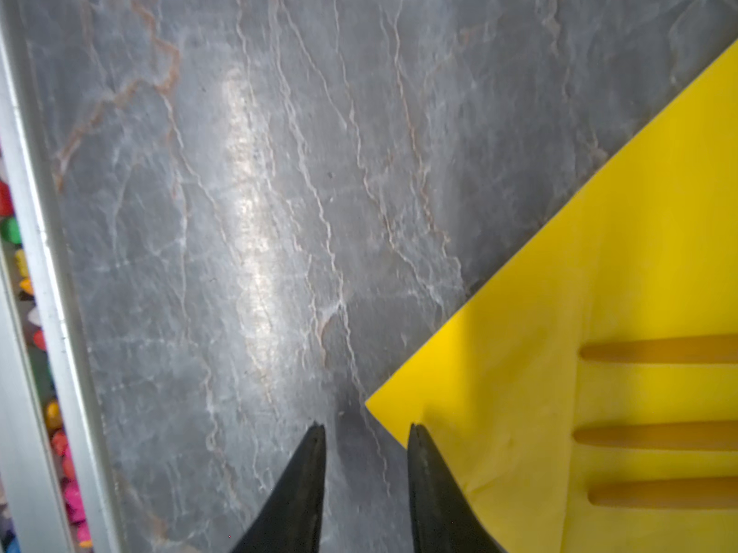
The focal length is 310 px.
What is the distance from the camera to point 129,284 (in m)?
0.10

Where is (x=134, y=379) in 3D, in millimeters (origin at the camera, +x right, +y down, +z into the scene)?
(-82, 34, 109)

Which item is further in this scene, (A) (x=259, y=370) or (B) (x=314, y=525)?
(A) (x=259, y=370)

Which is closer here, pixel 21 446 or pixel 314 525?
pixel 314 525

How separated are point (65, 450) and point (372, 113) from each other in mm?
164

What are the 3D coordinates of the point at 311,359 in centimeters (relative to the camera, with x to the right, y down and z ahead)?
(-2.0, 2.6, 10.7)

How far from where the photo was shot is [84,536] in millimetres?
126

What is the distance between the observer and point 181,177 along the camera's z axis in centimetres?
9.7

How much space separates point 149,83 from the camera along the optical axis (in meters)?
0.09

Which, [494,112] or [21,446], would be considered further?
[21,446]

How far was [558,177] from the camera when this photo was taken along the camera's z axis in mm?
97

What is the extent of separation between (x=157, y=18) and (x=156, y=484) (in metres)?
0.15

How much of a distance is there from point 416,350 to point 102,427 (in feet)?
0.39

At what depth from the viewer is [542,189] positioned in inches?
3.83

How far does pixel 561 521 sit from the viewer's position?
0.12m

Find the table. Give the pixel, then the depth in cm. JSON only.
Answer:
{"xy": [253, 191], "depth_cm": 9.8}

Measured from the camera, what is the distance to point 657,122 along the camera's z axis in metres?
0.09

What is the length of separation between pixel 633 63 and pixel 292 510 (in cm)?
14.2
